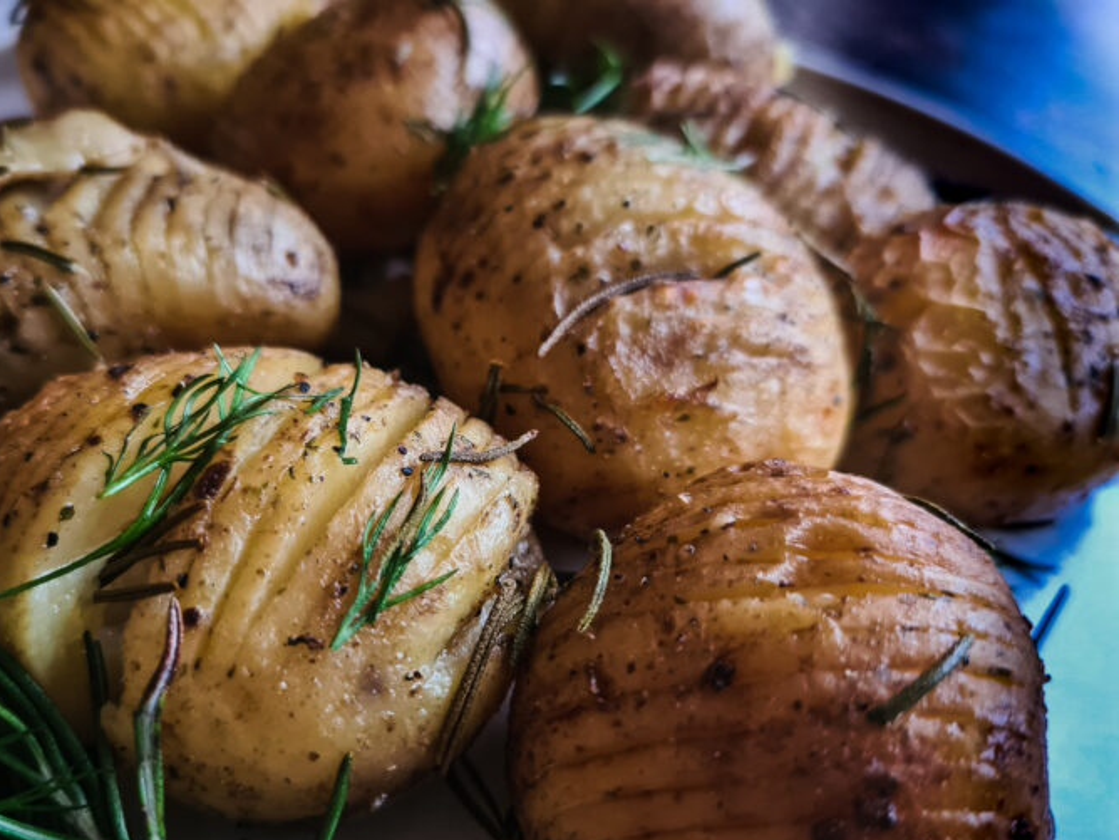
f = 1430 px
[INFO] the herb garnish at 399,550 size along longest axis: 2.7 centimeters.
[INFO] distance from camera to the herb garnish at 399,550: 15.2 centimeters.
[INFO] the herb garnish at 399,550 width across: 1.0 centimeters.
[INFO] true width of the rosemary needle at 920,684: 0.2 centimeters.
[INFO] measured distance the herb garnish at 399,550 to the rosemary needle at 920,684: 5.4 centimeters.
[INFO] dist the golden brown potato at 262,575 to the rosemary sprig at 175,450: 1.7 centimeters.
